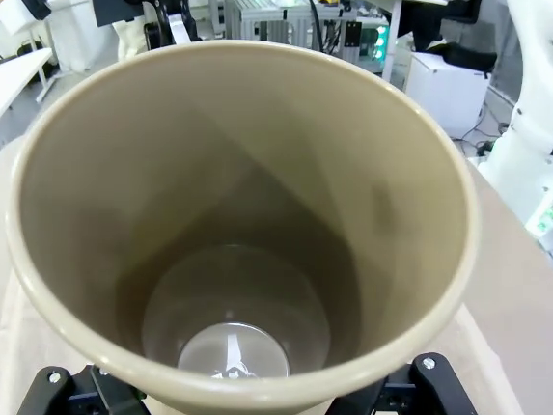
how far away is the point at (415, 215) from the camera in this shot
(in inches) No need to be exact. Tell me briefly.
Measured from the camera, the point at (415, 215) is 4 inches away.
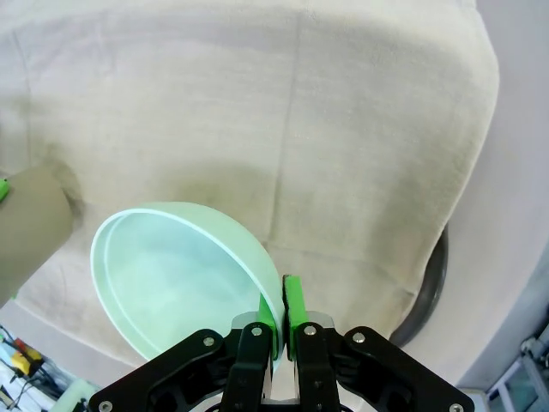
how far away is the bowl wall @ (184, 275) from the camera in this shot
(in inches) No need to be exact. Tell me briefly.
Measured from the camera, the bowl wall @ (184, 275) is 7 inches away.
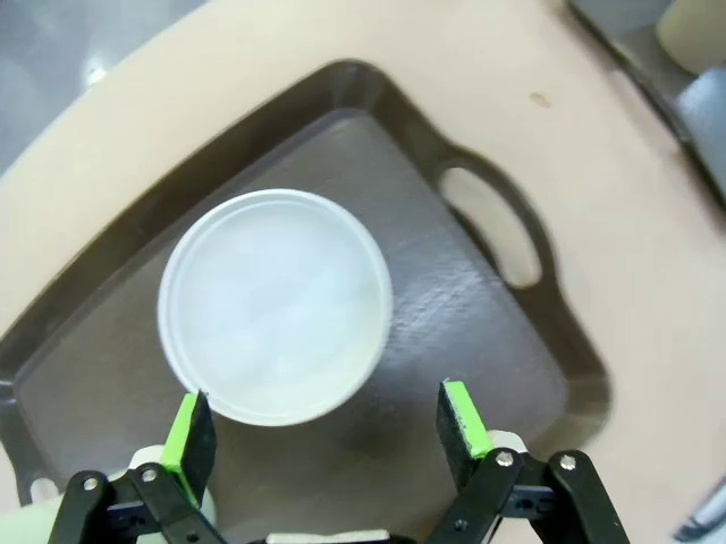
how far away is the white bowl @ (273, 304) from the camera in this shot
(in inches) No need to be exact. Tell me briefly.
Measured from the camera, the white bowl @ (273, 304) is 9 inches away.
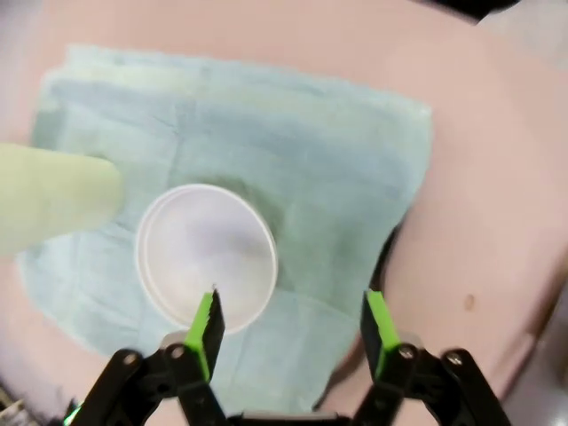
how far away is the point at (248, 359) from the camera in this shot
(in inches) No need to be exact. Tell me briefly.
Measured from the camera, the point at (248, 359) is 11 inches away.
